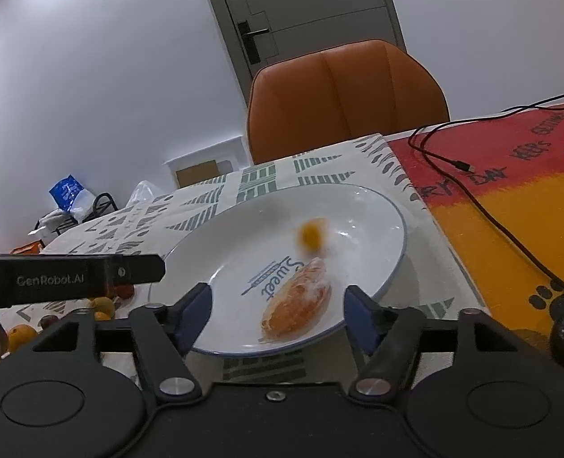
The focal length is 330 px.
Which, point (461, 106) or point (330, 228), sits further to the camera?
point (461, 106)

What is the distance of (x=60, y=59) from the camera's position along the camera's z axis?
148.7 cm

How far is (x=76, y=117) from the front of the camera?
1679 millimetres

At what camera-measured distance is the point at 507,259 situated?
8.60 inches

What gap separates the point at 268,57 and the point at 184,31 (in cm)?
47.7

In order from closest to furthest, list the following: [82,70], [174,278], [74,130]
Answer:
1. [174,278]
2. [82,70]
3. [74,130]

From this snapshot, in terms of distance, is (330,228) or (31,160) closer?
(330,228)

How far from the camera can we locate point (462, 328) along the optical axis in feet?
0.25

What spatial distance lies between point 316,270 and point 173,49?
1.71m

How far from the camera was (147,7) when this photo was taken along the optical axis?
4.558ft

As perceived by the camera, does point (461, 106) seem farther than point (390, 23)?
No

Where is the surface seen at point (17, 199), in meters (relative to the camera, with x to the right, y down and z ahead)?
(-2.000, -0.190, 1.941)

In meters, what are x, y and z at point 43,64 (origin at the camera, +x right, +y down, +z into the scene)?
(-1.485, -0.998, 1.489)

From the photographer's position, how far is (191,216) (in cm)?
45.7

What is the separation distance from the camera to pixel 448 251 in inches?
8.72

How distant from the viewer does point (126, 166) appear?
1.84m

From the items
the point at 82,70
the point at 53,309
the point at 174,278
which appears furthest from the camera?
the point at 82,70

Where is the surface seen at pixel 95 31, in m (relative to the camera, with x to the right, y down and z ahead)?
(-1.057, -1.102, 1.429)

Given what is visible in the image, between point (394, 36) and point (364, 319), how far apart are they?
1.80 metres

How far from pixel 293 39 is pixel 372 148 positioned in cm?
134.6

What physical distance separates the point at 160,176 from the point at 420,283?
187.9cm

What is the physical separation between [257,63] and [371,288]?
1.64m

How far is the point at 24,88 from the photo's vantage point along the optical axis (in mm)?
1547
